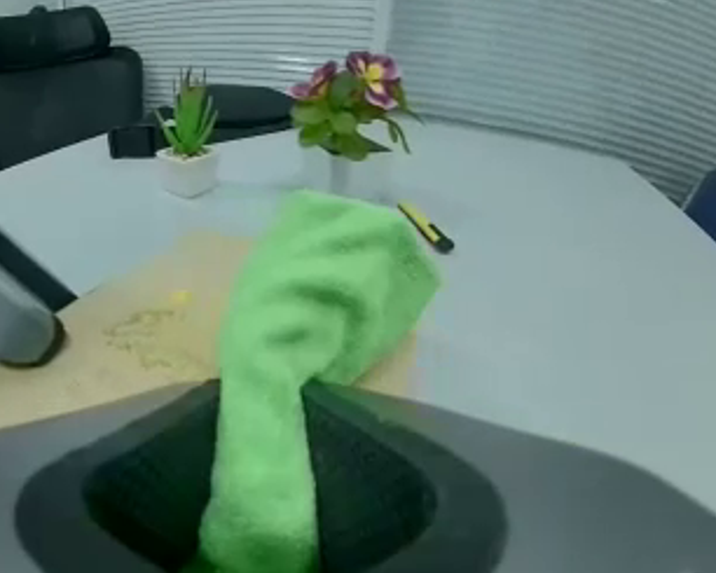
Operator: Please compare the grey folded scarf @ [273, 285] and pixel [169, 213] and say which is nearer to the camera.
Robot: not in frame
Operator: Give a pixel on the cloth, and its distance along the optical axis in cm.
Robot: [303, 321], 11.1 cm
